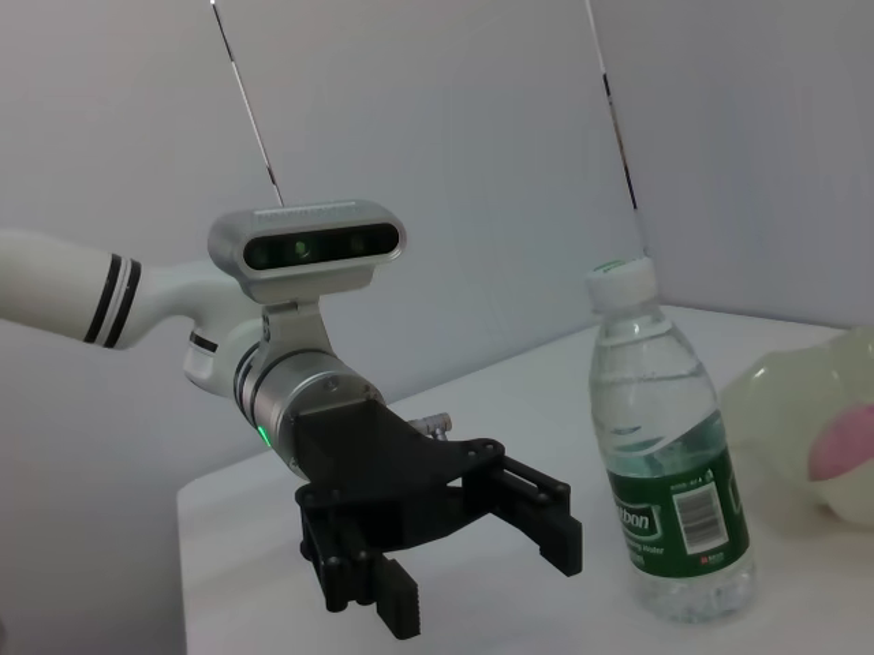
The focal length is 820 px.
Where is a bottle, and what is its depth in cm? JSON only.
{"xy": [669, 478], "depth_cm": 38.3}
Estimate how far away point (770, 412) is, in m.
0.525
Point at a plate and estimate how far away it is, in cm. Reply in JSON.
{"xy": [792, 396], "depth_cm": 53.8}
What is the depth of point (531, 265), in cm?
97.1
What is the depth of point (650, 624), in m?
0.413
